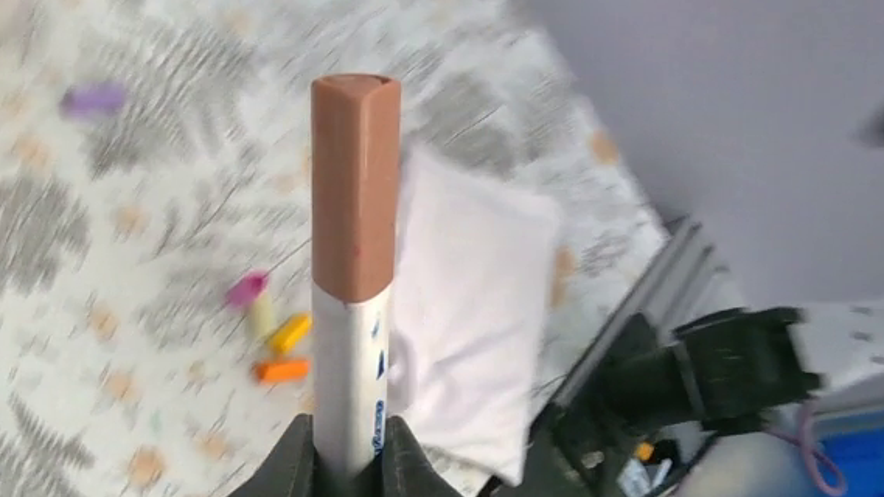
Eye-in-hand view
<question>How long is the brownish cap at [354, 98] in reality? In centimeters, please. Tell me briefly.</question>
<answer>That's around 3.0 cm.</answer>
<question>Tell me how far into the scene the brownish cap at [354, 98] sits, measured from the camera. In centimeters, please. Tell me briefly.</question>
<answer>About 8.2 cm from the camera.</answer>
<question>I need the width of the brownish cap at [354, 98]. In centimeters, please. Tell me briefly.</question>
<answer>Maybe 1.2 cm.</answer>
<question>Depth to the purple pen cap at [249, 288], please. In centimeters, please. Tell me briefly.</question>
<answer>37.1 cm or so.</answer>
